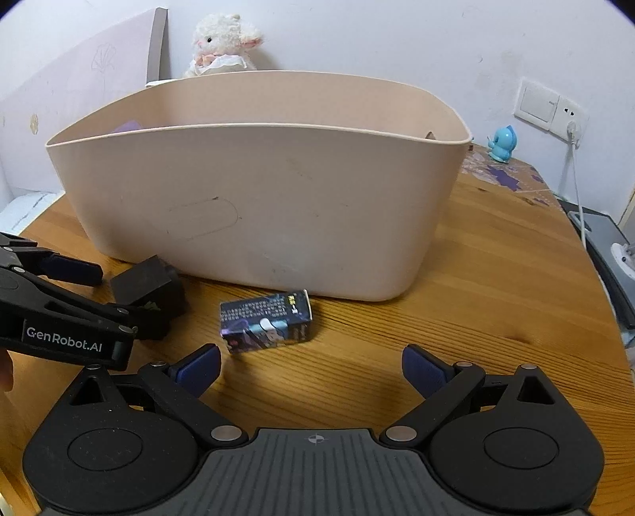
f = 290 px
the depth at the point at [485, 310]? Use m. Number only. -> 0.200
Is the distance from the camera to the point at [248, 326] smaller than the distance from the camera to the point at [280, 134]? -> no
does the point at [463, 59] sit further than 0.18 meters away from the lens -> yes
In this image, which is closer: the point at [276, 198] or the point at [457, 98]? -> point at [276, 198]
